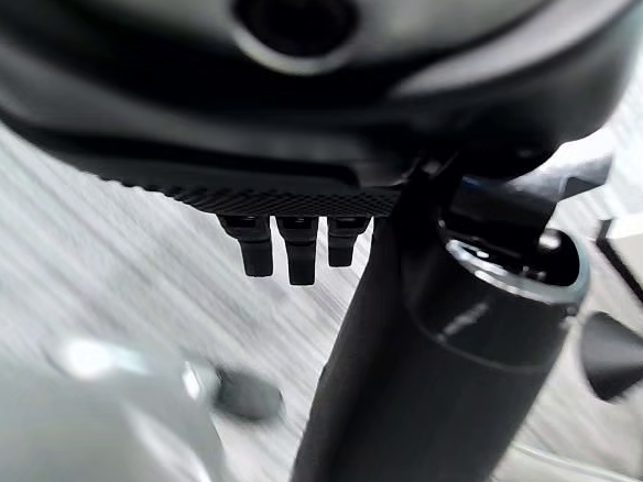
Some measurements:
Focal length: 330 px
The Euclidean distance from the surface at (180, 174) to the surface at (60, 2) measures 2.8 centimeters.
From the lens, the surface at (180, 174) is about 6.4 centimeters away.
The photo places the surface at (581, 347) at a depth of 75.8 centimeters.
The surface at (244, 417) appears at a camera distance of 55.0 centimeters.
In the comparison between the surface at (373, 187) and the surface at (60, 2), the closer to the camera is the surface at (60, 2).
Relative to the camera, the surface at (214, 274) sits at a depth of 57.3 centimeters.
